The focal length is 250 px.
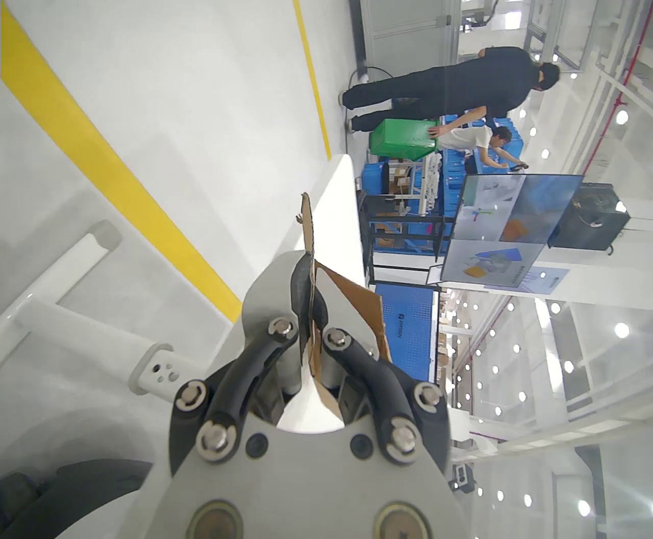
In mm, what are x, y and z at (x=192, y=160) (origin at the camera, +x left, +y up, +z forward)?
(401, 381, 802)

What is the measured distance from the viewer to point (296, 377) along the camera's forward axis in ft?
0.314

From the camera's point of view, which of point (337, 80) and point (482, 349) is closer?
point (337, 80)

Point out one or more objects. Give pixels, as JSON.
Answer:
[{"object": "cardboard", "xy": [367, 303]}]

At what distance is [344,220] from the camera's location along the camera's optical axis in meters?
0.308

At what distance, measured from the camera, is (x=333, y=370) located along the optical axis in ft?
0.279

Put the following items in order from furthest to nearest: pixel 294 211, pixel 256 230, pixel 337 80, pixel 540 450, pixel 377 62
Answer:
pixel 540 450 > pixel 377 62 > pixel 337 80 > pixel 294 211 > pixel 256 230

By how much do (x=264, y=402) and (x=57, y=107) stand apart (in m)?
0.766

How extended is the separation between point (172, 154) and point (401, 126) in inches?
74.75

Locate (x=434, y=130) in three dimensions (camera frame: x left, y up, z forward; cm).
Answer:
(-98.1, 115.1, 190.8)

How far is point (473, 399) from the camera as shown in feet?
17.428

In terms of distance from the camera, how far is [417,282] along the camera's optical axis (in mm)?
3947

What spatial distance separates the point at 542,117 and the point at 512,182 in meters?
3.483

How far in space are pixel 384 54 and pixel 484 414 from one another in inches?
265.05

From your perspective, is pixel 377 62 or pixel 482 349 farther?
pixel 482 349

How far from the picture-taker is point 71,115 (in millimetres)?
491

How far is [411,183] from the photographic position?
3072 millimetres

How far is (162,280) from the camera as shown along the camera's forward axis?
0.739 metres
